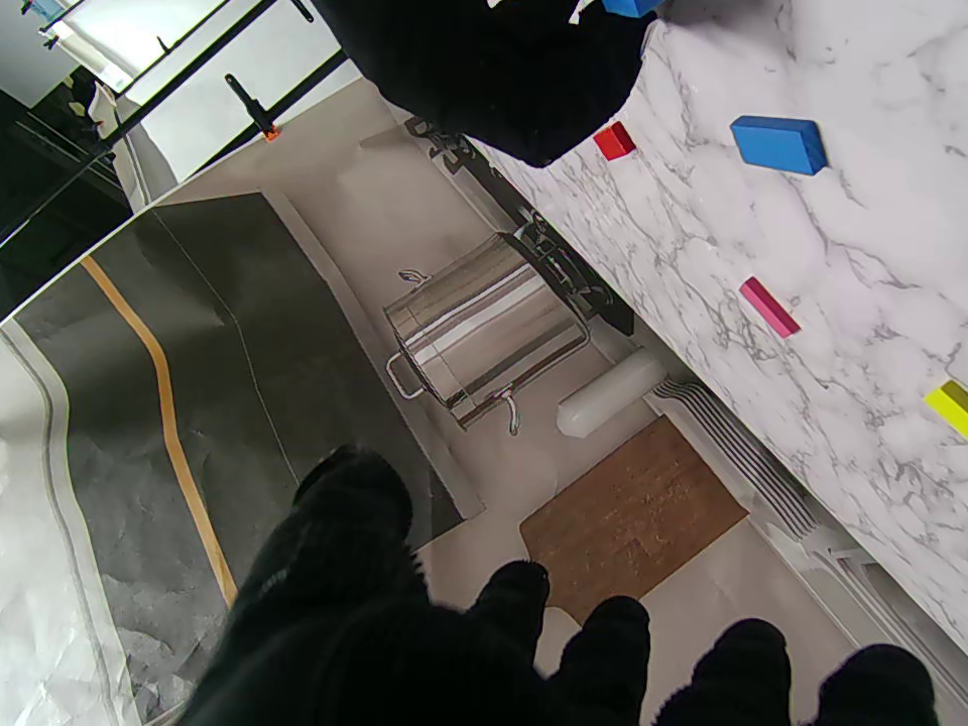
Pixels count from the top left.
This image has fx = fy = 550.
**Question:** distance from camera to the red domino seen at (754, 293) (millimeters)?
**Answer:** About 342 mm.

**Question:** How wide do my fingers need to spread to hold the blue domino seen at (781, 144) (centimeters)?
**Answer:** About 2.0 cm.

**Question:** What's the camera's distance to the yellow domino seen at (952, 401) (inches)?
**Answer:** About 9.5 in.

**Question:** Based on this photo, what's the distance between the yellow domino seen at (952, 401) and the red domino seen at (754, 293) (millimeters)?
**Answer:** About 131 mm.

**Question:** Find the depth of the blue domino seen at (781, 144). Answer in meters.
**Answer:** About 0.216 m.

